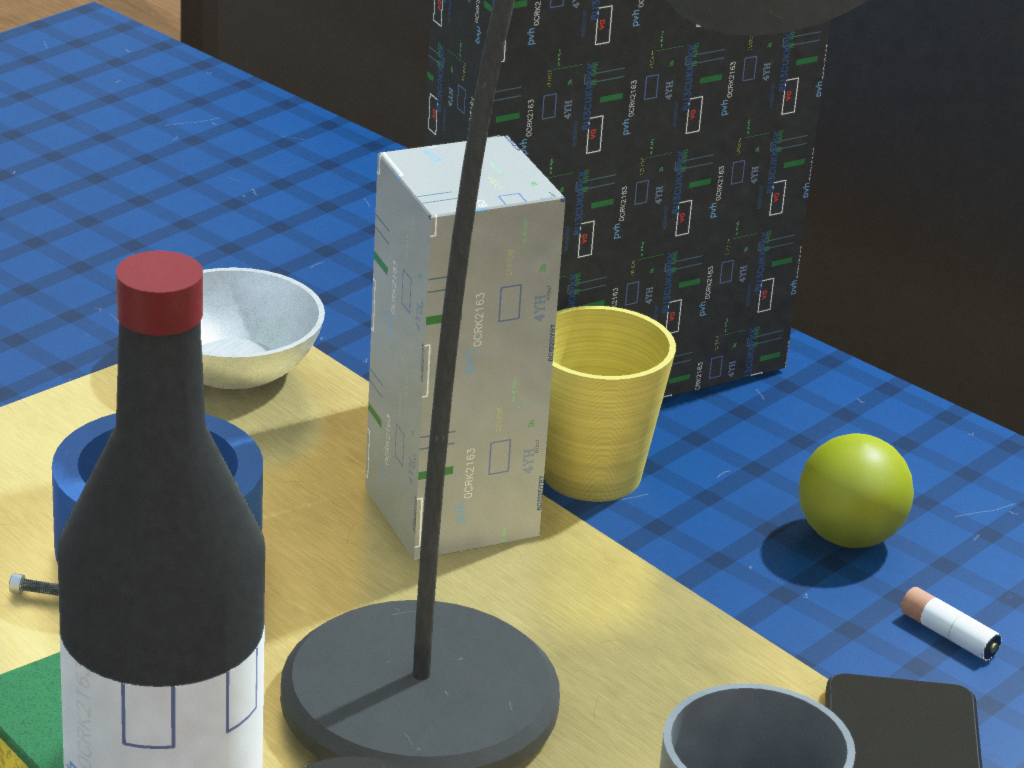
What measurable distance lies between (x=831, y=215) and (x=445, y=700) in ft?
1.873

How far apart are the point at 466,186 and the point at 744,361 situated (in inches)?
16.64

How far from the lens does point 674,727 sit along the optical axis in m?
1.085

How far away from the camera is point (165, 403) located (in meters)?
0.963

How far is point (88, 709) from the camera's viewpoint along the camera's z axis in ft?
3.327

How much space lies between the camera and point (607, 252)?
141.2 cm

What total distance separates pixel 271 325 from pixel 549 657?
0.313 meters

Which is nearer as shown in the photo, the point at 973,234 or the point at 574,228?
the point at 574,228

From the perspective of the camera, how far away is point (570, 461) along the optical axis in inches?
54.53

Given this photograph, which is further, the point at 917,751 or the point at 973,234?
the point at 973,234

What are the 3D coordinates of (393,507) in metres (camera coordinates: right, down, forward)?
(-0.058, 0.061, 1.354)

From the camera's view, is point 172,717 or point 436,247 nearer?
point 172,717

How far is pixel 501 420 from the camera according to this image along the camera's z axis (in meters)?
1.316

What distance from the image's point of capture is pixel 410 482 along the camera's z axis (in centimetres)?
132.5

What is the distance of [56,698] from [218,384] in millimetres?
297

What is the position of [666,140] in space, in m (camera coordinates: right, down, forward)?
(0.078, -0.123, 1.396)

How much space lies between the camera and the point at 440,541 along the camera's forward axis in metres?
1.339
